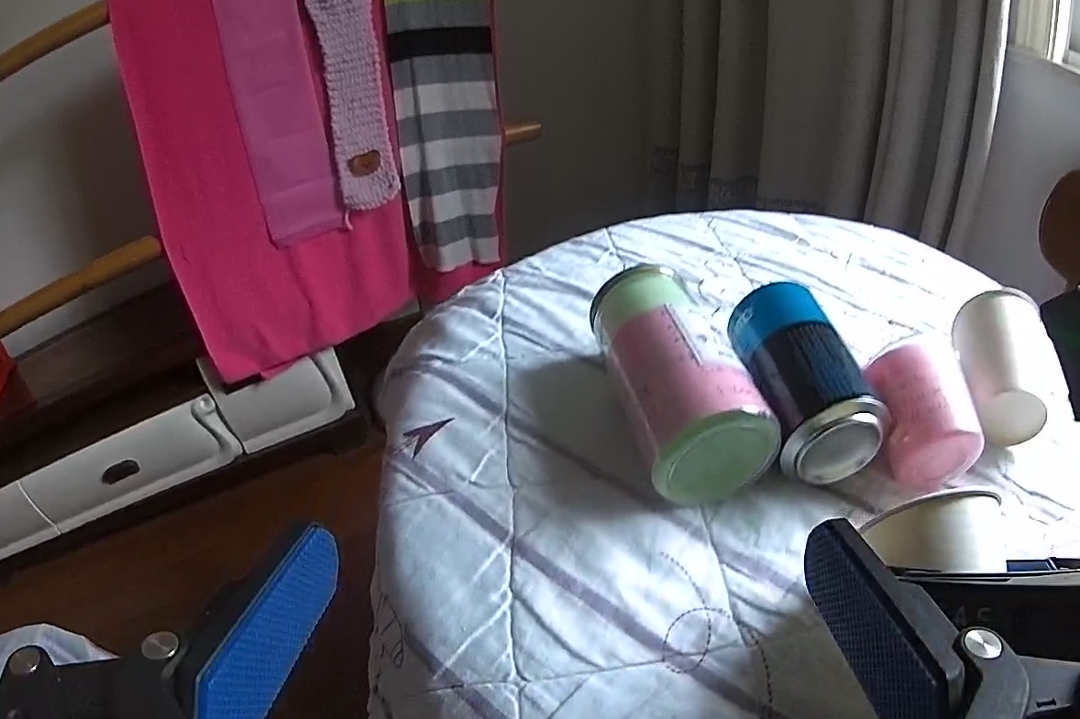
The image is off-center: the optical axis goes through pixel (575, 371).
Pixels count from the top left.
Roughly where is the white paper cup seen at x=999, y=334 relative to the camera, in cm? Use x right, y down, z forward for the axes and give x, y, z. (28.0, -1.8, 28.6)
